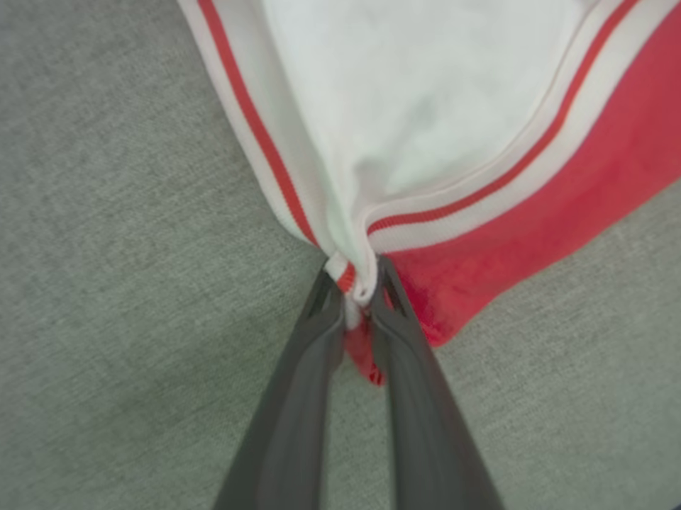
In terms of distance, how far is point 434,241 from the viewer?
0.097 metres

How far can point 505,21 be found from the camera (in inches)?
3.38

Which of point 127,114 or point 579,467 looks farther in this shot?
point 579,467

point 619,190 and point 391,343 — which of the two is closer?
point 391,343

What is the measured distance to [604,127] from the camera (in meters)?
0.094

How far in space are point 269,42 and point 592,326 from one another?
0.419 ft

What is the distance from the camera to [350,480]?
11.6cm

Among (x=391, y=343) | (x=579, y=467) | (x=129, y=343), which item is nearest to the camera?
(x=391, y=343)

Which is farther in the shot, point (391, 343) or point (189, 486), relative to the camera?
point (189, 486)

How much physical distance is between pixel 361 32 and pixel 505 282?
81 millimetres

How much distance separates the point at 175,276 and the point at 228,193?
0.028 meters

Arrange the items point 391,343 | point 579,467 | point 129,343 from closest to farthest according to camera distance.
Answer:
point 391,343, point 129,343, point 579,467

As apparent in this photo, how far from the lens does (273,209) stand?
0.307 feet

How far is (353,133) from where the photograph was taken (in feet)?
0.288

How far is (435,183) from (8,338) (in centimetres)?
13.0

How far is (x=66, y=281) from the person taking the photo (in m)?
0.095

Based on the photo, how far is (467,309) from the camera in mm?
104

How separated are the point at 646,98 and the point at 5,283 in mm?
190

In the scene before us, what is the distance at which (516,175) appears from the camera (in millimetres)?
94

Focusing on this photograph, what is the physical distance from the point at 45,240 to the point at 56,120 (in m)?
0.032

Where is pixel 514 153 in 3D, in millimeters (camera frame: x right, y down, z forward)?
(48, -28, 94)

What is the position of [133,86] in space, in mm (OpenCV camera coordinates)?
(-53, -43, 86)

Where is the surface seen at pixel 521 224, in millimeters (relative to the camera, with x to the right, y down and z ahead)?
(52, -9, 98)
